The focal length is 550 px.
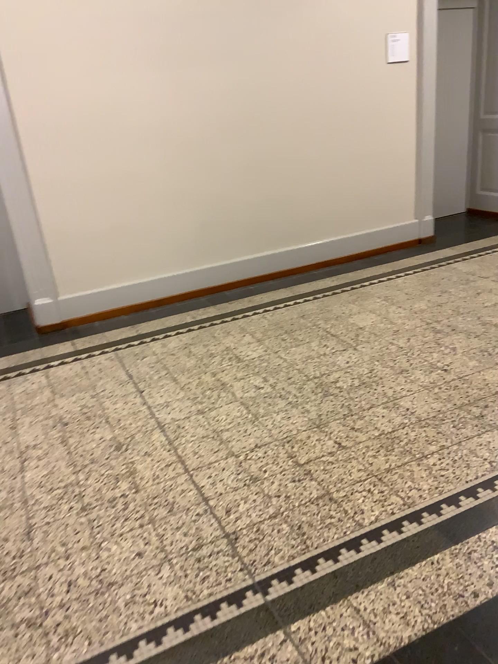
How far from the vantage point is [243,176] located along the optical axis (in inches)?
166

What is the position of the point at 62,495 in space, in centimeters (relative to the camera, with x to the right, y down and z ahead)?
(-72, 67, 215)

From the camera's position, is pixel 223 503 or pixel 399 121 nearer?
pixel 223 503

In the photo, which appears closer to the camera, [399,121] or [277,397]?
[277,397]

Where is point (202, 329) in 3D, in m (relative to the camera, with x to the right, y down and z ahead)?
(-0.30, 0.03, 3.60)

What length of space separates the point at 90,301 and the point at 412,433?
8.35ft

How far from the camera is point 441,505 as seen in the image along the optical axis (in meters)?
1.88

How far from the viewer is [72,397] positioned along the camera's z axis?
9.54 ft

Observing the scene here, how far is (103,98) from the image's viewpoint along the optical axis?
3.63 m

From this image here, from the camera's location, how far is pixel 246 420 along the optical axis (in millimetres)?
2531

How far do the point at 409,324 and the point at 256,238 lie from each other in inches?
61.5

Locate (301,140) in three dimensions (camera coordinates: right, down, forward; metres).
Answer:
(0.42, -1.45, 4.33)

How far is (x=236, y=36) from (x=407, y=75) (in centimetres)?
155

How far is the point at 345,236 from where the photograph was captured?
4762 mm

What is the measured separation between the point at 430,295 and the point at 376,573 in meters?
2.49

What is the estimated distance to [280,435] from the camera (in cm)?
239

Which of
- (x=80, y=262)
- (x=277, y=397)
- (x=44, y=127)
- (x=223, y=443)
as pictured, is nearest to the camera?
(x=223, y=443)

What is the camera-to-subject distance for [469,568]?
5.37 ft

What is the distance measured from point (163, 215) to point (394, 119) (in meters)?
2.15

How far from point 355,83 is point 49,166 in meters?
2.45

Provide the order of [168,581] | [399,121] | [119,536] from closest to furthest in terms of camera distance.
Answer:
[168,581] < [119,536] < [399,121]

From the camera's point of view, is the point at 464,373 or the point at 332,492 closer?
the point at 332,492

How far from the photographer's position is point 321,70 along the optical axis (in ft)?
13.9
